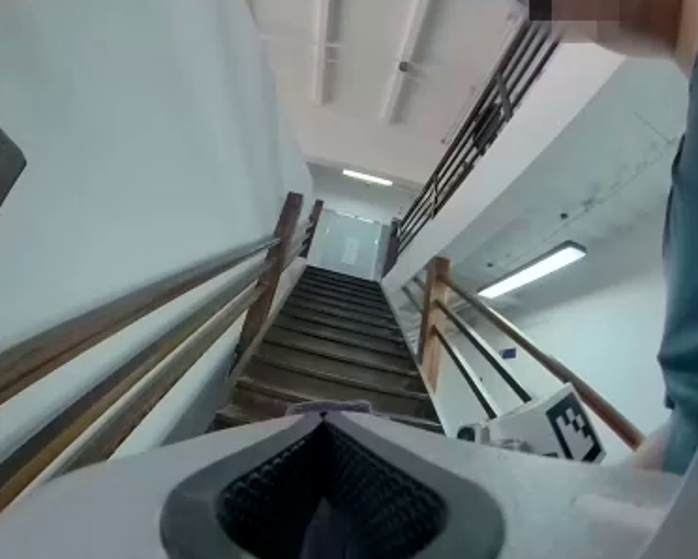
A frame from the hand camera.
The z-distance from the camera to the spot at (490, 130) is 7 ft.
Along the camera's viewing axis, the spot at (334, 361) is 6 ft out.
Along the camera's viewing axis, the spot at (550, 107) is 4 ft out.
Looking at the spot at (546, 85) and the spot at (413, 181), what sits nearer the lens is the spot at (546, 85).
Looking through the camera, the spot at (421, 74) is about 13 ft away.
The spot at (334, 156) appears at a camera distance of 17 ft.
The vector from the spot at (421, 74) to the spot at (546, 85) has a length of 12 ft.
